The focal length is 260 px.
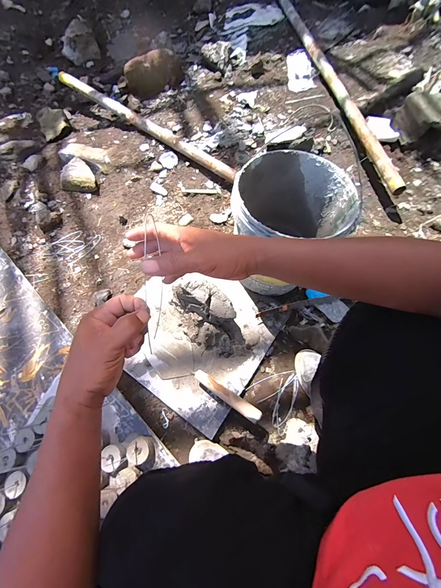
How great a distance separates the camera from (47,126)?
1193 mm

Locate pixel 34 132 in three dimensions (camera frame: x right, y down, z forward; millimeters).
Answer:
(-866, -751, 1227)

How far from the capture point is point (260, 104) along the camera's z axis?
118.7 cm

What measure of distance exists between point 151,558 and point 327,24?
2079mm

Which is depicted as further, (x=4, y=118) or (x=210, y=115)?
(x=4, y=118)

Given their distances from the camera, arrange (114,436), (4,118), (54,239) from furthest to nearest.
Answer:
(4,118) > (54,239) > (114,436)

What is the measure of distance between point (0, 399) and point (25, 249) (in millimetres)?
506

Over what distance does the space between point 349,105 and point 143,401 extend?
1.308m

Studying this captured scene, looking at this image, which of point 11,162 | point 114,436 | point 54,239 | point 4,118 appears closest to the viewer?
point 114,436

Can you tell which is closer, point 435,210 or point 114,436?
point 114,436

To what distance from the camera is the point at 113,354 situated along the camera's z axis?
0.958ft

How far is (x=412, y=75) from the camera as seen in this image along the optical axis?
3.603 ft

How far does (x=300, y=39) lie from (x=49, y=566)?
74.06 inches

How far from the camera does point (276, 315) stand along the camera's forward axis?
0.824 meters

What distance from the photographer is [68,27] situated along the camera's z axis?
4.525ft

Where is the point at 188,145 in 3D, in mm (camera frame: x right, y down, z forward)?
(-130, -610, 1084)

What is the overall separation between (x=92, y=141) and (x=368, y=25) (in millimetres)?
1442

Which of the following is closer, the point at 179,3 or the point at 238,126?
the point at 238,126

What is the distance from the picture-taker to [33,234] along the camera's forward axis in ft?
3.144

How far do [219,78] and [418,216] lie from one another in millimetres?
1071

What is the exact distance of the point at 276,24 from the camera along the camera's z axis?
1.335 meters

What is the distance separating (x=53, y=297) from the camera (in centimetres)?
86.6

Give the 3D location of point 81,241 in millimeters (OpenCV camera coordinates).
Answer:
(-504, -190, 955)
